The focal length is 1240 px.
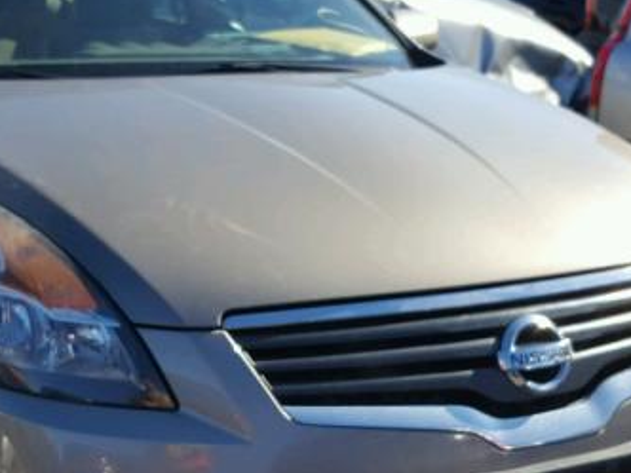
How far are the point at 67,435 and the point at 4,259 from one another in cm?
36

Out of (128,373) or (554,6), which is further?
(554,6)

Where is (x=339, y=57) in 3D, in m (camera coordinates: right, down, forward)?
(0.07, -0.51, 3.57)

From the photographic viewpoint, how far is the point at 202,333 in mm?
2043

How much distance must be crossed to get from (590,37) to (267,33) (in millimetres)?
4066

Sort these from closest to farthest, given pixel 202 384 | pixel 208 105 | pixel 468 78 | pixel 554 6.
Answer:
1. pixel 202 384
2. pixel 208 105
3. pixel 468 78
4. pixel 554 6

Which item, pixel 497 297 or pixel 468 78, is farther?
pixel 468 78

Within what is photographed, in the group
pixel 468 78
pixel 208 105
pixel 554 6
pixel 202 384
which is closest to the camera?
pixel 202 384

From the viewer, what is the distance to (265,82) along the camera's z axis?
315 centimetres

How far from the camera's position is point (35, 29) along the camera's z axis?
3229mm

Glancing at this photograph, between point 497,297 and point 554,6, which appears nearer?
point 497,297

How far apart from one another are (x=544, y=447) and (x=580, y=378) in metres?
0.18

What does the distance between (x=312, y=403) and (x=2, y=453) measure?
52 centimetres

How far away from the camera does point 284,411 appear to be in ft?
6.64

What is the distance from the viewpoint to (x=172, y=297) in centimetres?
207

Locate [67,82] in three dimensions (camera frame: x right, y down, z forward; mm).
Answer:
(-600, -373, 2973)

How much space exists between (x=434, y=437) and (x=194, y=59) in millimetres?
1547

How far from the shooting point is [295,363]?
2077 millimetres

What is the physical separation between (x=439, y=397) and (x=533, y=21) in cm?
603

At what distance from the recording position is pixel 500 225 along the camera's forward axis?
7.98ft

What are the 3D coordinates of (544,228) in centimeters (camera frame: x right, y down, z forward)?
(45, -1, 246)

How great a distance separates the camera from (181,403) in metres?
2.00

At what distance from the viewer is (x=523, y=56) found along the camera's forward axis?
7373mm
